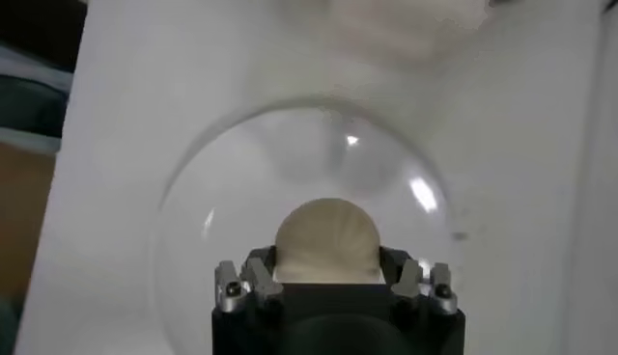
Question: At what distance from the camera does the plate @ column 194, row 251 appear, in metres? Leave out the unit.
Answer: 0.339

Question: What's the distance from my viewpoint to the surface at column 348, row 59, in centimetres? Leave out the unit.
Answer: 37.3

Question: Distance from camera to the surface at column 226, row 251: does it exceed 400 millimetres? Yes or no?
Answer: No

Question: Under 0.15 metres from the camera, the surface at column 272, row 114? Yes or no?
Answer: No

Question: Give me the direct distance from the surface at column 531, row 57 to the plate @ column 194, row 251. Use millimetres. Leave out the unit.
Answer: 478

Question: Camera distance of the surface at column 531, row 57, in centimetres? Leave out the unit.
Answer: 40.6

